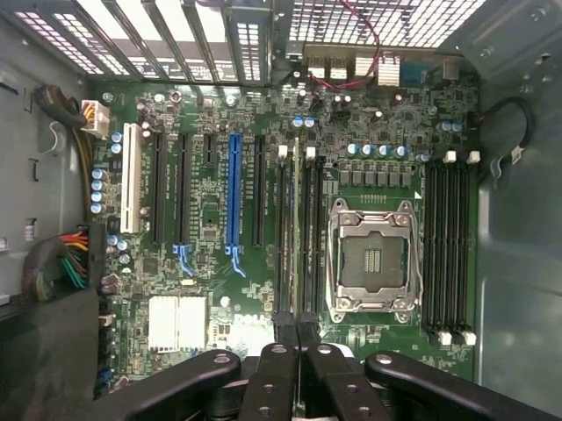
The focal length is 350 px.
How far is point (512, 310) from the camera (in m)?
0.25
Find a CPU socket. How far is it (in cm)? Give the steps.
Position in the image: (373, 275)
Endpoints: (374, 211), (374, 311)
Size in pixels = 311 - 211 = 100 px
Actual size ≈ 8.2 cm
Depth = focal length × actual size / size in pixels = 350 × 8.2 / 100 = 28.7 cm
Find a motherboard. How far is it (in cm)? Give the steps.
Position in the image: (250, 203)
Endpoints: (107, 229), (475, 227)
Size in pixels = √((475 - 107)² + (229 - 227)²) = 368 px
Actual size ≈ 30.5 cm
Depth = focal length × actual size / size in pixels = 350 × 30.5 / 368 = 29.0 cm
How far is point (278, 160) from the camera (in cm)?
28.0
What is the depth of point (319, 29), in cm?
23.4
